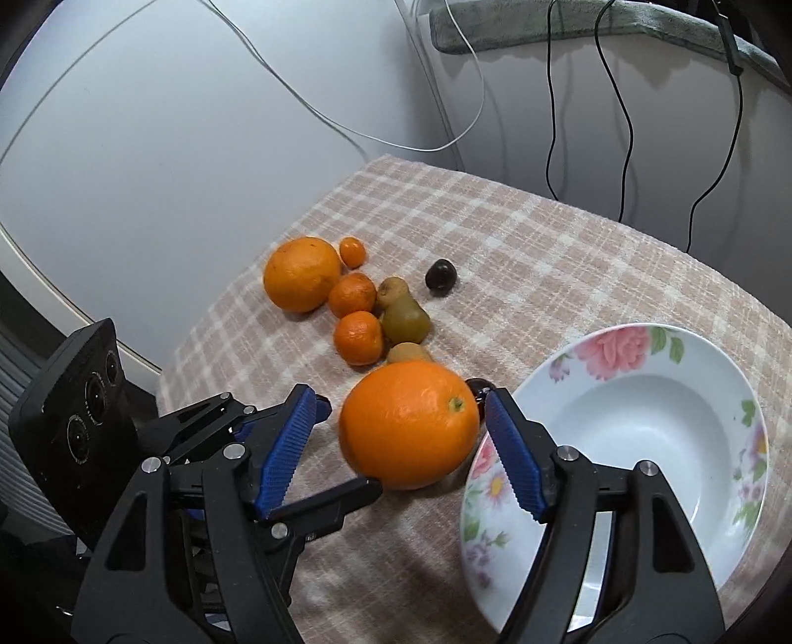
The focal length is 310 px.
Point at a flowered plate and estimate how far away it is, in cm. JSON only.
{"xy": [628, 394], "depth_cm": 12.8}
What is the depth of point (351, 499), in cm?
11.1
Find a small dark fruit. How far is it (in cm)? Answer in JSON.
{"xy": [441, 276], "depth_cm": 22.1}
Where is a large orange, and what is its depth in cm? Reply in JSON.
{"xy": [301, 273], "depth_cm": 23.9}
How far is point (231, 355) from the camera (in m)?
0.278
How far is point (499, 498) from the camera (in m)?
0.119
